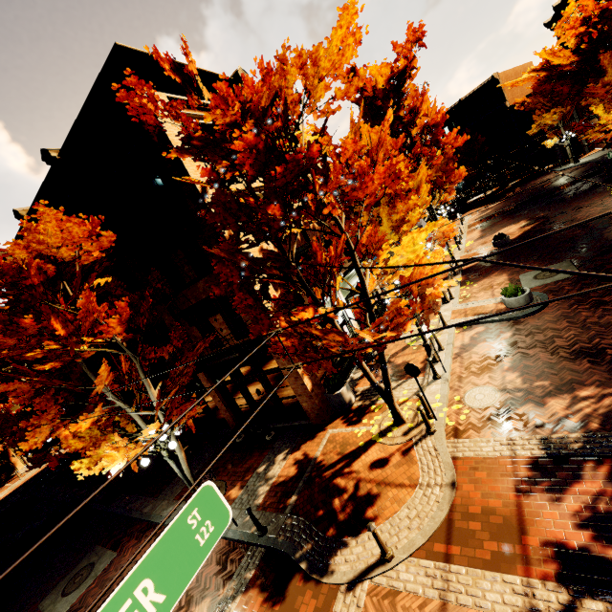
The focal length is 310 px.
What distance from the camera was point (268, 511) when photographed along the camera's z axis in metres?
9.13

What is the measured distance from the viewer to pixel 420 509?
22.9 feet

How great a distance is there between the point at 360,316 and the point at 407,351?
470 cm

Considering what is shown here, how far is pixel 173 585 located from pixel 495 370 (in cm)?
1053

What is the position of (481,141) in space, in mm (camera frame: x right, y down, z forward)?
(25482, -23955, 44438)

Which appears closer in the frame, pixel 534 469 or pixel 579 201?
pixel 534 469

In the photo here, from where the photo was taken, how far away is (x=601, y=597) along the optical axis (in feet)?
14.6

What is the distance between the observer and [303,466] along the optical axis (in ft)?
33.5

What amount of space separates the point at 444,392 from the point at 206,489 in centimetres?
915

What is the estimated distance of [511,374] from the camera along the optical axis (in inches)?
374

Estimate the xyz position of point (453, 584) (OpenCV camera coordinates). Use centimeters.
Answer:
(263, 495, 544)

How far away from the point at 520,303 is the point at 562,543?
9191 mm

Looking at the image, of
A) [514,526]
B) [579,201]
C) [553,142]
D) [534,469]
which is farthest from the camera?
[553,142]

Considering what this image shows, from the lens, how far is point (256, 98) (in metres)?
6.62

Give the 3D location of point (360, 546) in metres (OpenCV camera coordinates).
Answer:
(1.21, 5.40, 6.87)

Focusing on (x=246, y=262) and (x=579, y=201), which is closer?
(x=246, y=262)

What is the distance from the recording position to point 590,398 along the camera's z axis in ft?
24.4

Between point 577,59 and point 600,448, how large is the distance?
2231cm

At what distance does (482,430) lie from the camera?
812 cm

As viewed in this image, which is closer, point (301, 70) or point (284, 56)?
point (284, 56)

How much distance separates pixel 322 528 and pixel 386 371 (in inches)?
175

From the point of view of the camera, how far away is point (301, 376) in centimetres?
1147

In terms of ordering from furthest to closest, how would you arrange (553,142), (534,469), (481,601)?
1. (553,142)
2. (534,469)
3. (481,601)
